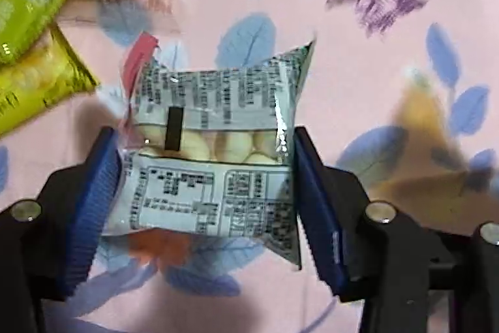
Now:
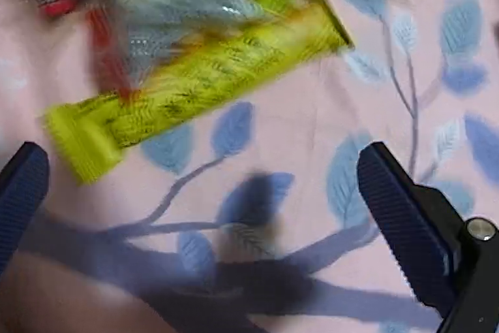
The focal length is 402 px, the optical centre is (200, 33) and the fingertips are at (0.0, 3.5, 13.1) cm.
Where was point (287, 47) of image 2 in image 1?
[23, 91]
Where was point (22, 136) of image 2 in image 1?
out of view
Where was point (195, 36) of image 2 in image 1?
out of view
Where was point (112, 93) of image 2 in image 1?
out of view
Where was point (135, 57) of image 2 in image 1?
out of view
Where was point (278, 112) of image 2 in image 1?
[31, 155]
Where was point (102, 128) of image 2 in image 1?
out of view
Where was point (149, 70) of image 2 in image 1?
out of view
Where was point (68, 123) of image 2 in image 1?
out of view
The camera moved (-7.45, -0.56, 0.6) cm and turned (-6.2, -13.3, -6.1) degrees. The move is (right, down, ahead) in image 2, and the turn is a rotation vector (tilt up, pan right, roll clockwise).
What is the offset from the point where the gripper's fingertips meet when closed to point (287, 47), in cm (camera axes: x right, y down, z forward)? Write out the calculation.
In image 1: (23, 91)
Lens distortion: too large to triangulate
Estimated depth ≈ 16.6 cm
Right of the camera = (x - centre x) * depth / focal length = (287 - 200) * 16.6 / 402 = 3.6 cm
Down from the camera = (y - centre y) * depth / focal length = (47 - 33) * 16.6 / 402 = 0.6 cm
From the fingertips = (right, down, depth) - fingertips = (3.6, 0.6, 16.6) - (0.0, 3.5, 13.1) = (3.6, -2.9, 3.5) cm
Would the fingertips close on that exact spot? no
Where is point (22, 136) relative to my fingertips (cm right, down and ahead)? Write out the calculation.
In image 1: out of view, so can't triangulate
Estimated depth ≈ 16.4 cm
Right of the camera ≈ -8.0 cm
Down from the camera ≈ 4.7 cm
From the fingertips = (right, down, depth) - fingertips = (-8.0, 4.7, 16.4) - (0.0, 3.5, 13.1) = (-8.0, 1.2, 3.3) cm
Would the fingertips close on that exact spot? no
